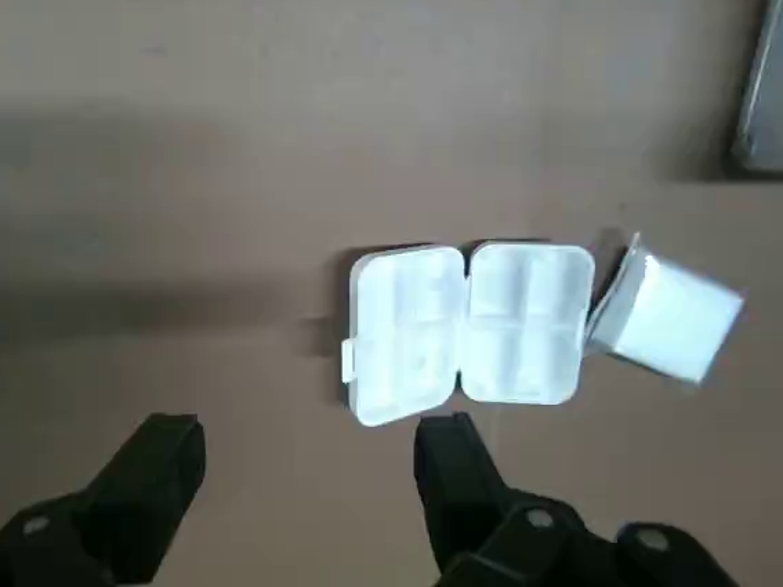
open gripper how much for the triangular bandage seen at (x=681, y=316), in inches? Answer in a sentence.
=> Edge to edge, the triangular bandage seen at (x=681, y=316) spans 2.9 inches.
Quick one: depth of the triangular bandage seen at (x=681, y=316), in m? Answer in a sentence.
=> Relative to the camera, the triangular bandage seen at (x=681, y=316) sits at a depth of 0.372 meters.
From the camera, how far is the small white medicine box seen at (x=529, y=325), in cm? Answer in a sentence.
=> Seen from the camera, the small white medicine box seen at (x=529, y=325) lies at a depth of 35.1 centimeters.
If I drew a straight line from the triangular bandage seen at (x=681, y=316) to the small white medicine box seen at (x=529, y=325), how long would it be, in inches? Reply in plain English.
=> Straight-line distance, the triangular bandage seen at (x=681, y=316) to the small white medicine box seen at (x=529, y=325): 4.6 inches.
